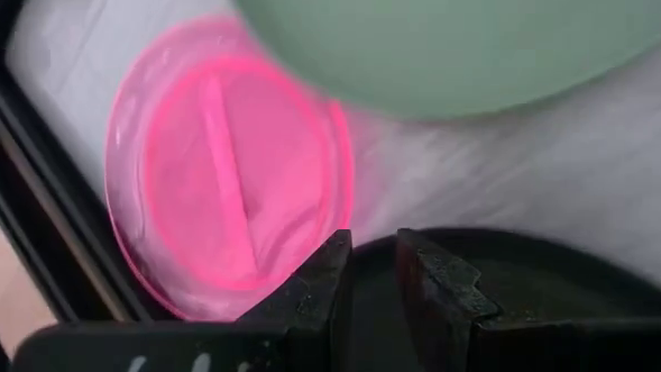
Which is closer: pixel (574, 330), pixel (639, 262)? Pixel (574, 330).
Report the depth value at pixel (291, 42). Pixel (291, 42) sits about 16.8 centimeters away.
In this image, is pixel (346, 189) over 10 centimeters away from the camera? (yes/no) Yes
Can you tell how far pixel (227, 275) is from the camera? About 19.4 centimeters.
